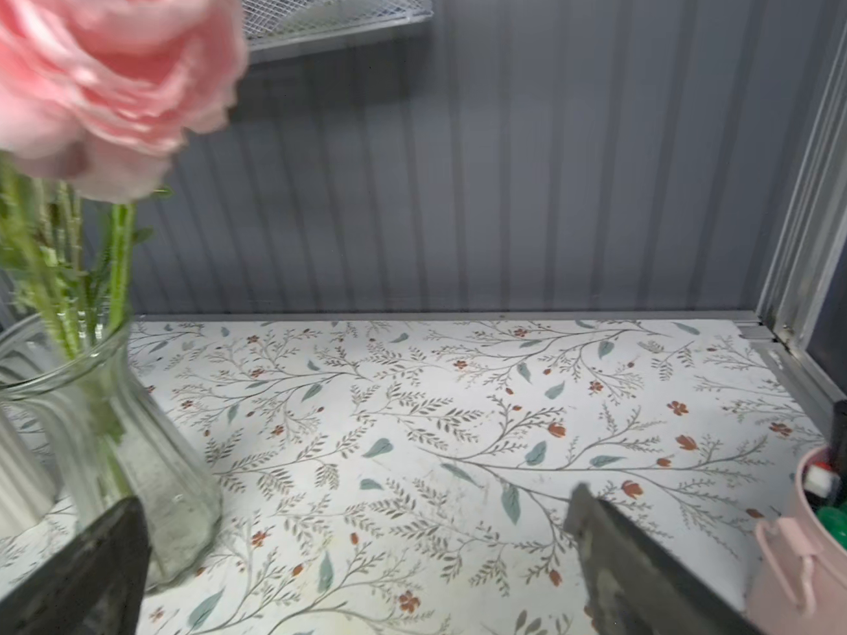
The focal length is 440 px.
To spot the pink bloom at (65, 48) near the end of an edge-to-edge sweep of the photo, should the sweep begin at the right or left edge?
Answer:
right
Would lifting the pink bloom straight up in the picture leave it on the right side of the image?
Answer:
no
